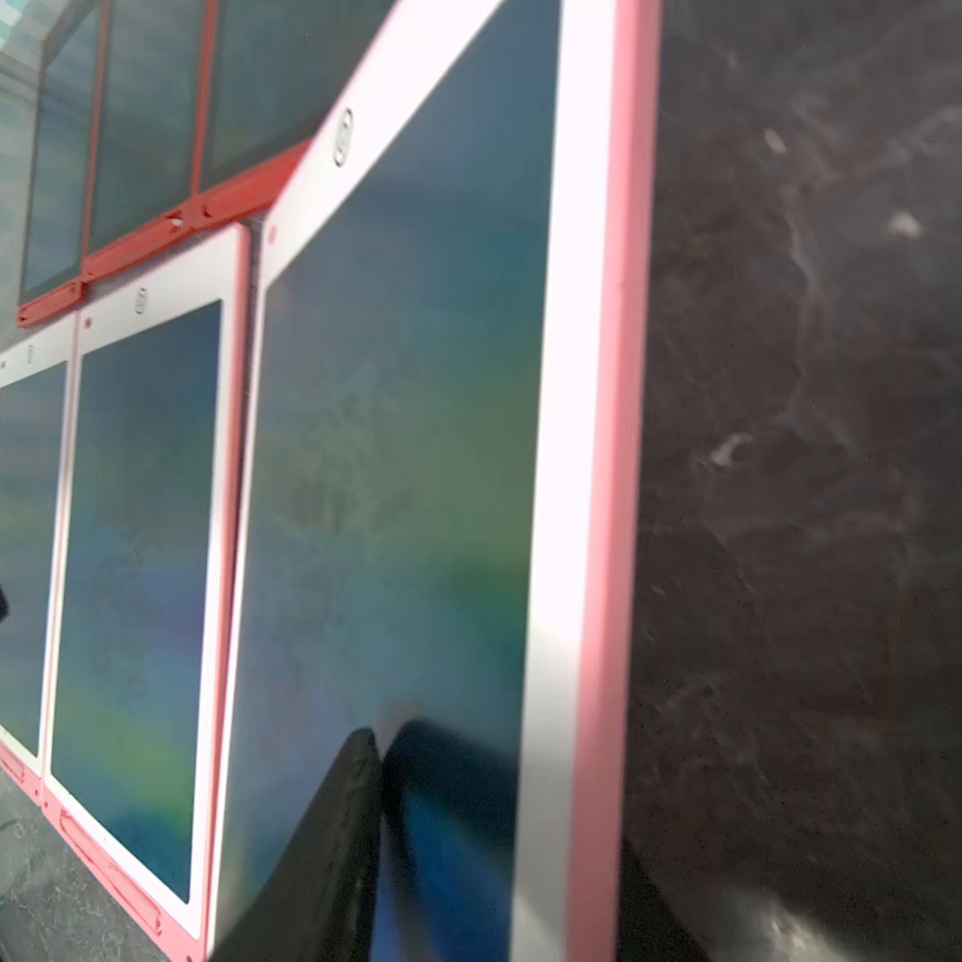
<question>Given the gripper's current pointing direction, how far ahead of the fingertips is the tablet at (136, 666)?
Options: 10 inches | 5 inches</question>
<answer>5 inches</answer>
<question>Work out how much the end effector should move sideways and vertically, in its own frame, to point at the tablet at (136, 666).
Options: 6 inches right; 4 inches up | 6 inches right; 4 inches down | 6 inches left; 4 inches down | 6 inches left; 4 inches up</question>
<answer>6 inches left; 4 inches down</answer>
